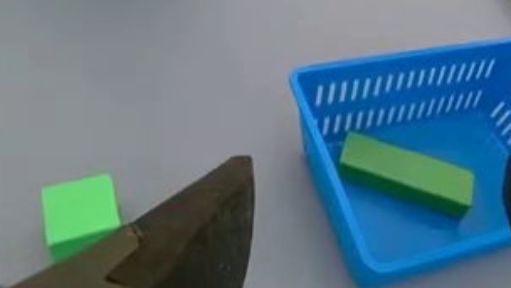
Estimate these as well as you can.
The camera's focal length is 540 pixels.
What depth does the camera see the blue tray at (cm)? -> 34.1 cm.
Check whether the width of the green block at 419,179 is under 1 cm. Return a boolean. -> False
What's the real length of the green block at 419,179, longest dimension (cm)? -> 7.4 cm.
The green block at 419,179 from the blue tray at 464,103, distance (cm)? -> 7.1 cm.
